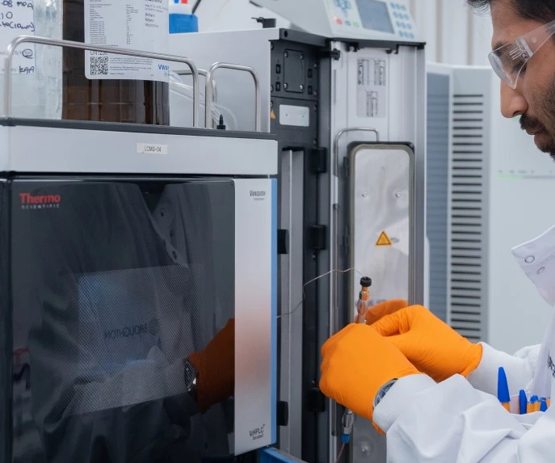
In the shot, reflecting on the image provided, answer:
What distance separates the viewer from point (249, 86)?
1435 millimetres

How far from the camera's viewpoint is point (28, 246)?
0.85 meters

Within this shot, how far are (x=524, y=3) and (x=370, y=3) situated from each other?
818mm

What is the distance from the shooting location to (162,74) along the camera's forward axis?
109 cm

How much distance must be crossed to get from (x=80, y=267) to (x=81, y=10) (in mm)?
339

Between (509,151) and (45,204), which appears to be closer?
(45,204)

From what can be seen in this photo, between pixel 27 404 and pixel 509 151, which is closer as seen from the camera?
pixel 27 404

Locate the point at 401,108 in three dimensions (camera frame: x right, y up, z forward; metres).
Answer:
(0.22, 0.22, 1.68)

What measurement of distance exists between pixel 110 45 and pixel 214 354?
13.8 inches

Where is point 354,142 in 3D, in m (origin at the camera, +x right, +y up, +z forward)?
(0.13, 0.15, 1.58)

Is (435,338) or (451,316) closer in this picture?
(435,338)

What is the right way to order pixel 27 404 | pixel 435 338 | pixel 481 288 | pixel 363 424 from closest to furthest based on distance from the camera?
pixel 27 404 < pixel 435 338 < pixel 363 424 < pixel 481 288

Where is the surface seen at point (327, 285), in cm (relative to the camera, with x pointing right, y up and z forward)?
(8, -9, 159)

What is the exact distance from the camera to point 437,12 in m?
4.46

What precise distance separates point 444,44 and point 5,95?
12.5 feet

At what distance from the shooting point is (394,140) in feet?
5.47

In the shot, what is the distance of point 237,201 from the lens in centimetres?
109

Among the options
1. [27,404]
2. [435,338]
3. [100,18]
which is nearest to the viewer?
[27,404]

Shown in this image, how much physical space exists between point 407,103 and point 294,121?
0.85ft

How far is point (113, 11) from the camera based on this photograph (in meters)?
1.04

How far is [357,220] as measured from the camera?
5.23 feet

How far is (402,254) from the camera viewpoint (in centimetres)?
165

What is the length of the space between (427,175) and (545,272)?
1.11 m
